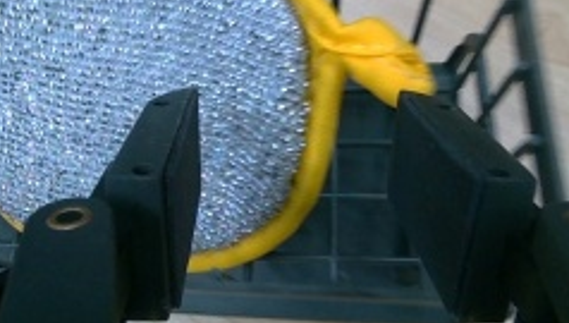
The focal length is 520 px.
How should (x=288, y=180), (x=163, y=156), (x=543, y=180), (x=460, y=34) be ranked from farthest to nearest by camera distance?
(x=460, y=34) > (x=288, y=180) > (x=543, y=180) > (x=163, y=156)

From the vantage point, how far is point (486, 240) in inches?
3.09

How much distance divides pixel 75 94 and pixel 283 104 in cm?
5.6

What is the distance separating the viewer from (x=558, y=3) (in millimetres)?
247

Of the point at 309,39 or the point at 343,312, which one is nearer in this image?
the point at 309,39

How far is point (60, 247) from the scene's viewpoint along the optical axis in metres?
0.063

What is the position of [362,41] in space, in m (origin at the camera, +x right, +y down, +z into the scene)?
(0.018, -0.028, 0.122)

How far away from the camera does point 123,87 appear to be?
13.5 centimetres

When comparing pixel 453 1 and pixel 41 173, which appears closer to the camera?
pixel 41 173

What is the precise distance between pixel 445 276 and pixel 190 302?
13.8 cm

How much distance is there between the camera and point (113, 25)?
12.7cm

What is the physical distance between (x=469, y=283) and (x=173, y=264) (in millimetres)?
45

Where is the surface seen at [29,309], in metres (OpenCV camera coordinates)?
(-0.027, 0.015, 0.054)

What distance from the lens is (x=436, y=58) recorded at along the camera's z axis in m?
0.241

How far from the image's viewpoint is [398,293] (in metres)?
0.197

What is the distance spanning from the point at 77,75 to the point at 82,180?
0.101 ft

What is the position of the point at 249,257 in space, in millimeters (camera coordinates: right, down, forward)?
(-11, 28, 159)

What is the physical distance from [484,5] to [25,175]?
21.4cm

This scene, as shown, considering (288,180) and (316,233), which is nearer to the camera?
(288,180)

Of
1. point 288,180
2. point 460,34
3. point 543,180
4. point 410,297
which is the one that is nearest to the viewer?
point 543,180

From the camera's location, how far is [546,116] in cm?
12.2

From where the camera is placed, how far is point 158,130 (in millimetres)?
86

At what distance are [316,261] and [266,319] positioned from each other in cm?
3.2
